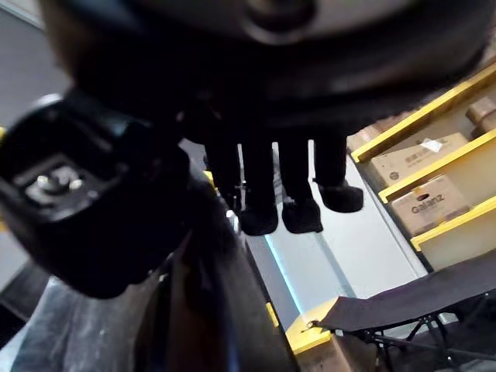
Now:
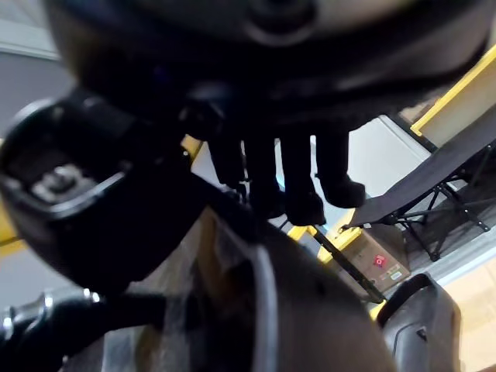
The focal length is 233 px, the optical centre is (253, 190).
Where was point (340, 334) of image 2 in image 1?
out of view
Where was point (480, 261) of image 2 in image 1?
out of view
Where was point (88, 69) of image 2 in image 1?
on the gripper
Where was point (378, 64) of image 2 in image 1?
on the gripper
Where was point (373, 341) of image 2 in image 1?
out of view
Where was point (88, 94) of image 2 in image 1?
on the gripper
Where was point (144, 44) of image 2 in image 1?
on the gripper
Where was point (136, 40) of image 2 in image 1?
on the gripper
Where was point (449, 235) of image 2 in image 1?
out of view
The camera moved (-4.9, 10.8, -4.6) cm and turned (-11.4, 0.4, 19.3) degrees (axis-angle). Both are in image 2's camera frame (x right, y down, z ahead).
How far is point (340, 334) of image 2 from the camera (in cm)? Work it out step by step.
Match in image 1: out of view, so can't triangulate
Depth ≈ 5.8 cm
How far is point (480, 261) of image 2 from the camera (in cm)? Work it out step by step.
Match in image 1: out of view, so can't triangulate
Depth ≈ 105.9 cm
